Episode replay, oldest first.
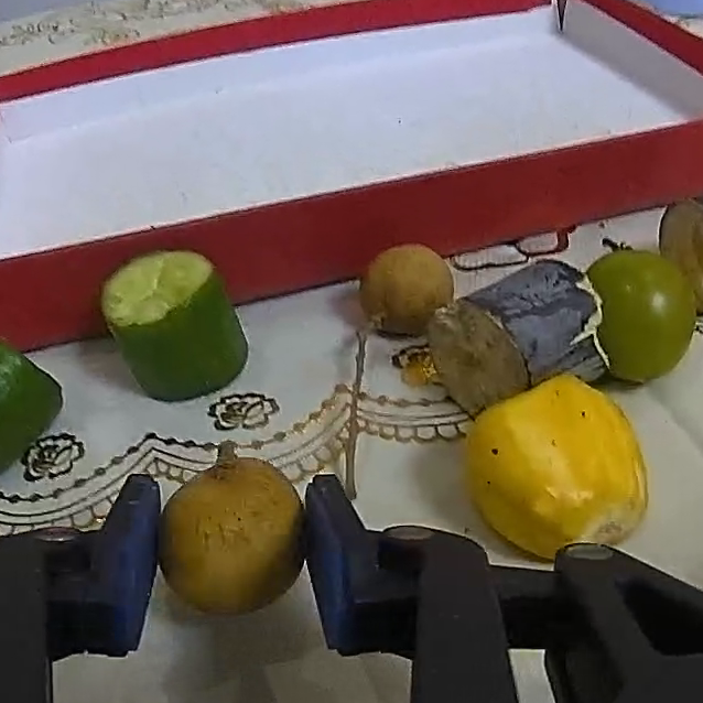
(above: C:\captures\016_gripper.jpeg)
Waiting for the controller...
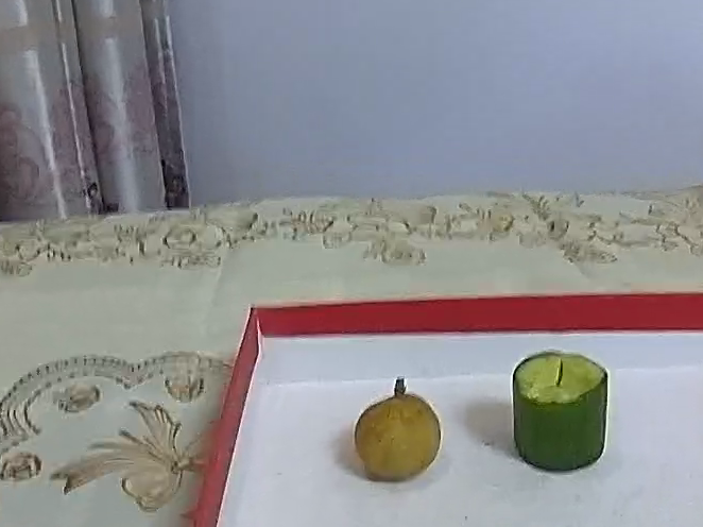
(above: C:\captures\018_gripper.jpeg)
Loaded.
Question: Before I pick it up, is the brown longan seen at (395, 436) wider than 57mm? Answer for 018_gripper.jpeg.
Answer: No

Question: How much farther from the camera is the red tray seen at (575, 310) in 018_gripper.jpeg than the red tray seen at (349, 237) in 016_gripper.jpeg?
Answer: 69mm

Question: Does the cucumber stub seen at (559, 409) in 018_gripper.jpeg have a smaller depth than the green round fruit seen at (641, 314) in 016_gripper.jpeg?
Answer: No

